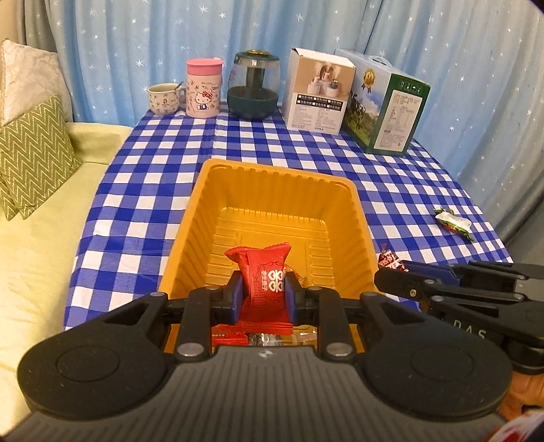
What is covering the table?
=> The table is covered with a blue and white checked cloth.
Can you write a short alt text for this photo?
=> A black gripper holds a red packet over a yellow-orange bin on a table, with boxes and jars behind it.
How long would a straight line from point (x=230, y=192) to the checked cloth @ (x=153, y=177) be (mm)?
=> Approximately 146 millimetres
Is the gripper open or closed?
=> The gripper looks closed, or nearly so, around a red packet.
